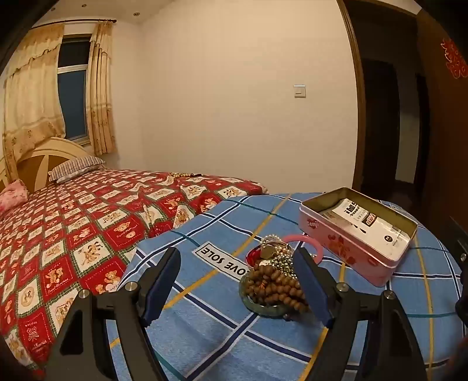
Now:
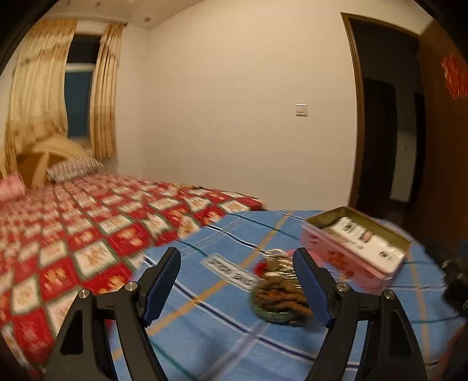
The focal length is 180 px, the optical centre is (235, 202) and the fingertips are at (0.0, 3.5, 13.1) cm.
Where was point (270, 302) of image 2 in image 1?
[260, 294]
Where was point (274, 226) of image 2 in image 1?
[271, 211]
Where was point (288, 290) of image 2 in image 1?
[279, 282]
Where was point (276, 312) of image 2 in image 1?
[267, 305]
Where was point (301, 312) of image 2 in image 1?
[295, 307]
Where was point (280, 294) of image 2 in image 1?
[270, 286]
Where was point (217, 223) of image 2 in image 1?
[212, 210]
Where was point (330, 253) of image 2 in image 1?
[330, 239]
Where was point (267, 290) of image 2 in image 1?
[258, 281]
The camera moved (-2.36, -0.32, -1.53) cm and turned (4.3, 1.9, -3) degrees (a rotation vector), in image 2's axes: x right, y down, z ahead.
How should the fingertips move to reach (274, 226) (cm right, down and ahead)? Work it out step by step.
Match in image 1: (271, 211)
Lens distortion: small
With the camera's turn undone = (271, 211) rotated by (-4.3, -1.9, 3) degrees = (264, 226)
Disparity in x = 264 − 274 = -10 px
Pixels from centre = 264 − 235 = 29 px
Depth = (focal length × move right − pixels from centre × move ahead) / disparity = (180 × (-2.36) − 29 × (-1.53)) / (-10) = (-424.8 − (-44.37)) / (-10) = -380.43 / (-10) = 38.0 cm
Right of the camera ≈ 8.3 cm
Down from the camera ≈ 5.4 cm
From the fingertips = (right, down, depth) − fingertips = (8.3, 5.4, 38.0) − (0.0, 3.5, 13.1) = (8.3, 1.9, 24.9) cm
Between the fingers? no
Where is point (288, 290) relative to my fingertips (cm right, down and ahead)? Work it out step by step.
Match in image 1: (279, 282)
Lens distortion: too large to triangulate
Depth ≈ 17.1 cm
Right of the camera ≈ 5.6 cm
Down from the camera ≈ 9.5 cm
From the fingertips = (right, down, depth) − fingertips = (5.6, 9.5, 17.1) − (0.0, 3.5, 13.1) = (5.6, 6.0, 4.0) cm
Between the fingers? no
